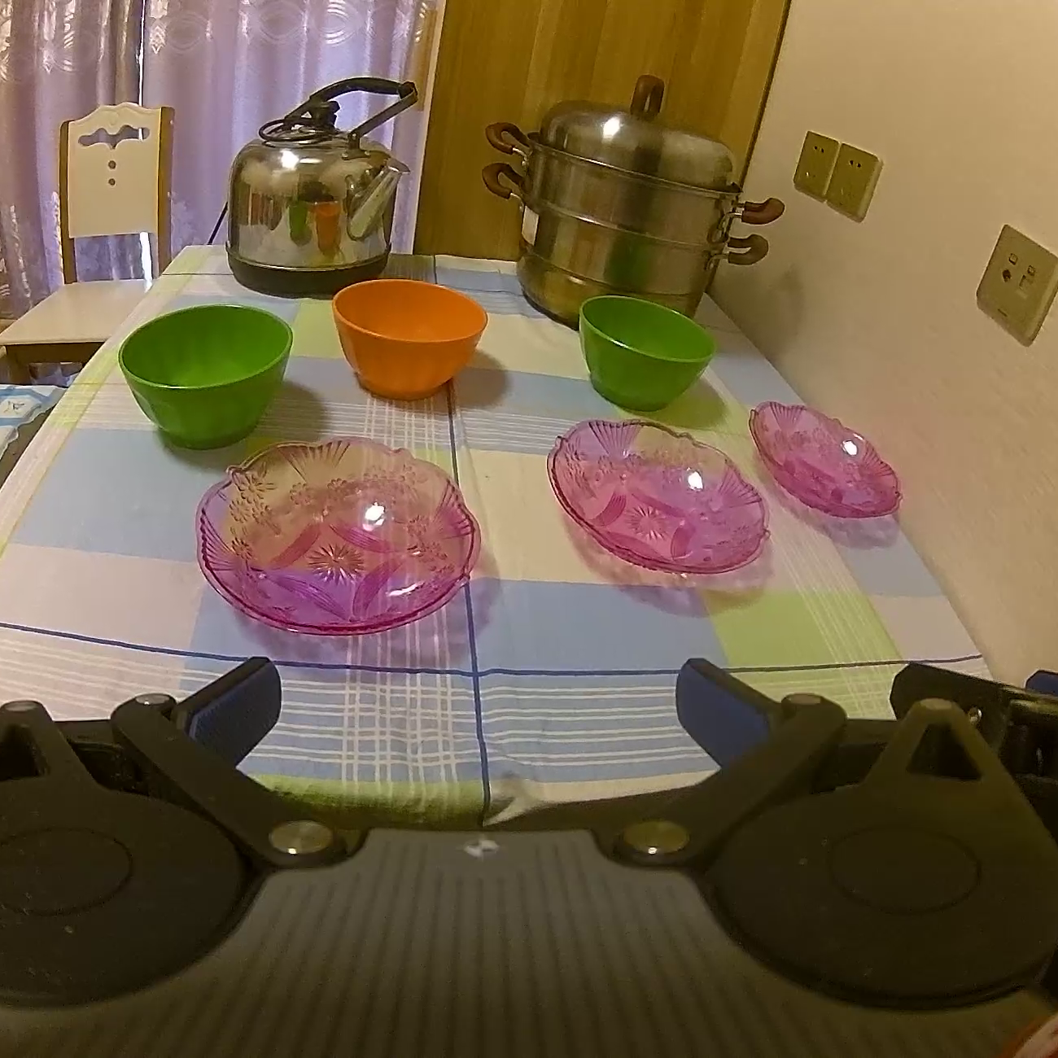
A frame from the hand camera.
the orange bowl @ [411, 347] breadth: 12.5 centimetres
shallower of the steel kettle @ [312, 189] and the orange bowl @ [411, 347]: the orange bowl
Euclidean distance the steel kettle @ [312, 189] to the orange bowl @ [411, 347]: 30.1 centimetres
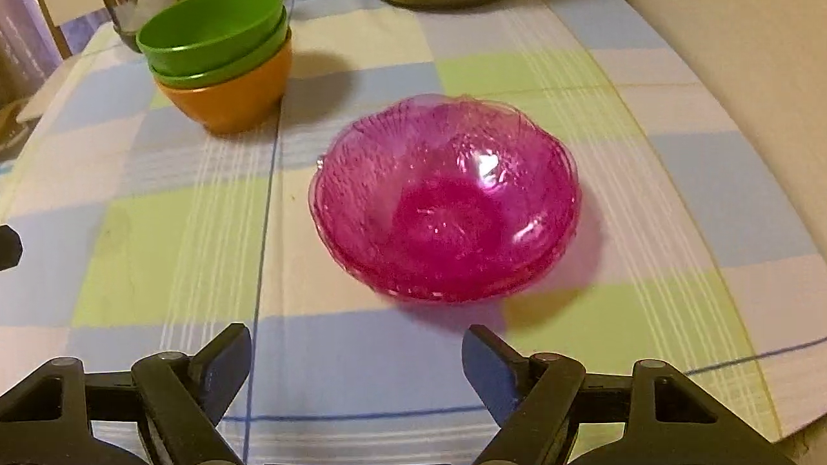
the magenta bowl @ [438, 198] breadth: 18.1 centimetres
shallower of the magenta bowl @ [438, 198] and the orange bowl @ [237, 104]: the magenta bowl
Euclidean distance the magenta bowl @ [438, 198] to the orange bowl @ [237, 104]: 21.5 centimetres
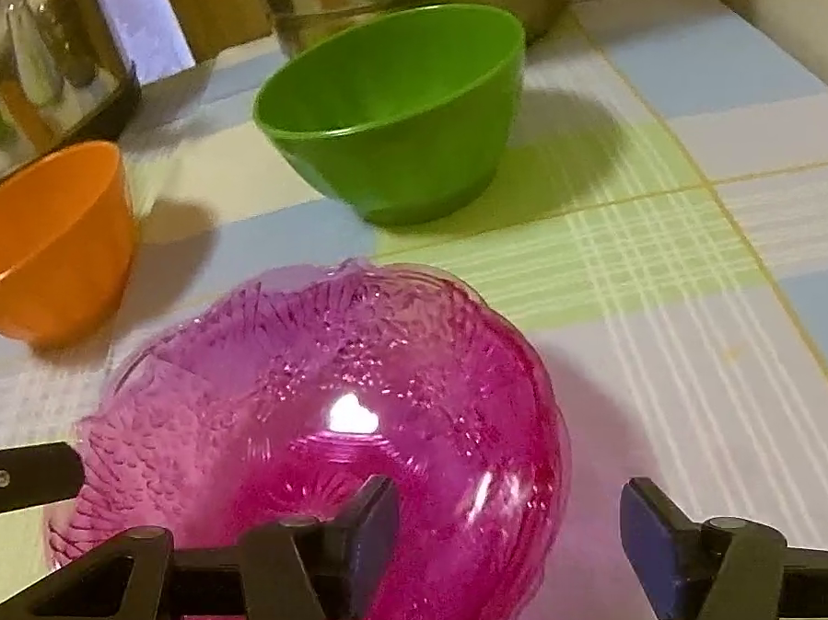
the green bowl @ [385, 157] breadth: 12.1 centimetres
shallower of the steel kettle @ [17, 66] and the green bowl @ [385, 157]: the green bowl
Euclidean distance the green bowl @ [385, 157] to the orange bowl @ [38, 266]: 19.9 centimetres
